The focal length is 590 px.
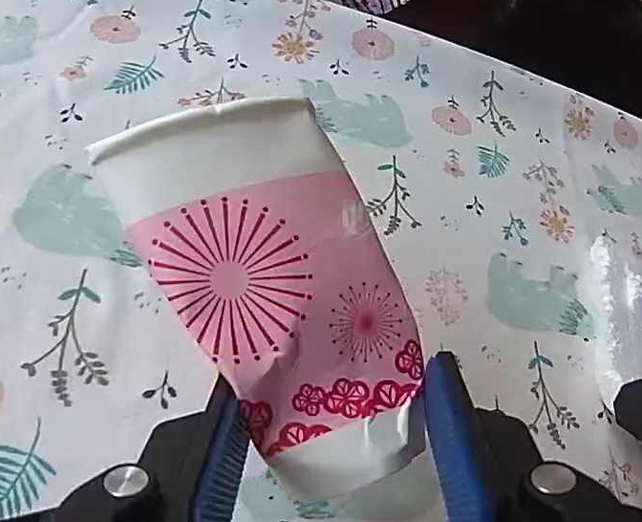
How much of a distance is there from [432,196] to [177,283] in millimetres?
169

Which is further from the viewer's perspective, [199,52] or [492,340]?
[199,52]

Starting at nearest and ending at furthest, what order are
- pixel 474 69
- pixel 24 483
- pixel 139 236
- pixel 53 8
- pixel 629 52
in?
pixel 139 236 → pixel 24 483 → pixel 53 8 → pixel 474 69 → pixel 629 52

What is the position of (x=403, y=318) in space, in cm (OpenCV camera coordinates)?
(1.8, 1.2, 12.5)

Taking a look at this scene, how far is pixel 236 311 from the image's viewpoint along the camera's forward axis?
113 millimetres

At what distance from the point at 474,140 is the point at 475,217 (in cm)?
5.5

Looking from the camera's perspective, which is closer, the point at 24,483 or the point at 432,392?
the point at 432,392

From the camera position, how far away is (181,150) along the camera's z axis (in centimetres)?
11.4

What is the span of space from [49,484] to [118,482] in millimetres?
80

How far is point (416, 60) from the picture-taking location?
30.6cm

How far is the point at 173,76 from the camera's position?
0.25 meters

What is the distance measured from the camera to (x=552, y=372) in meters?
0.23

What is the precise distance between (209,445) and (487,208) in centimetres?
20.6

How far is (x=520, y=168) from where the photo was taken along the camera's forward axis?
0.29 m

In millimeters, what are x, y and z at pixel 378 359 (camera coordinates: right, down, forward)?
(12, 21, 121)

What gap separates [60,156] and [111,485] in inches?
6.19

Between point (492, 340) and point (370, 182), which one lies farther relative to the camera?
point (370, 182)

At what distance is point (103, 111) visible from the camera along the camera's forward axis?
8.74 inches

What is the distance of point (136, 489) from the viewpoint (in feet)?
0.26

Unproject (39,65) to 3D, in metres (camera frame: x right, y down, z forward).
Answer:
(-0.123, -0.082, 0.224)

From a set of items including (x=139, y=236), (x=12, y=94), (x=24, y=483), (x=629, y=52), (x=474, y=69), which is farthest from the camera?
(x=629, y=52)

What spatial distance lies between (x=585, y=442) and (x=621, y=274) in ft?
0.29

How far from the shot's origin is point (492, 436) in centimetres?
9.4
